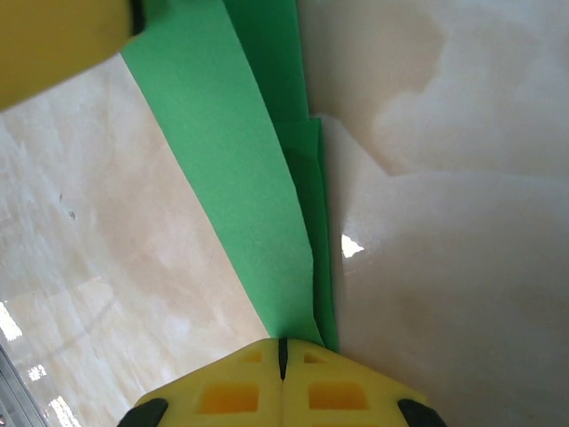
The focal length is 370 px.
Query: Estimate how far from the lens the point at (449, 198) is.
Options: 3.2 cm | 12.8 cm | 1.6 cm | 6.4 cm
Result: 6.4 cm
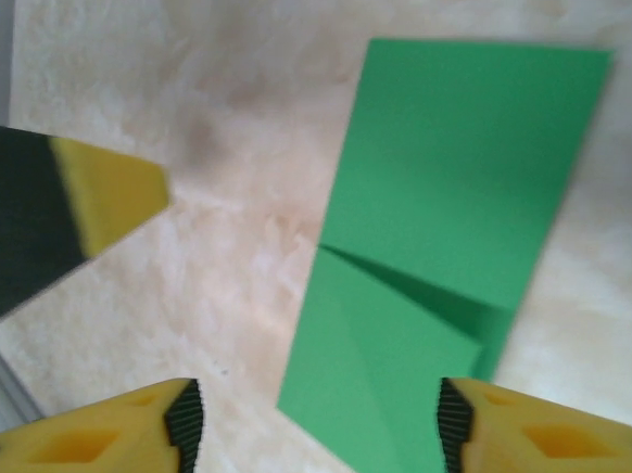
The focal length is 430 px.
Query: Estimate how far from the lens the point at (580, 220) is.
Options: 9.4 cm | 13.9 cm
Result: 13.9 cm
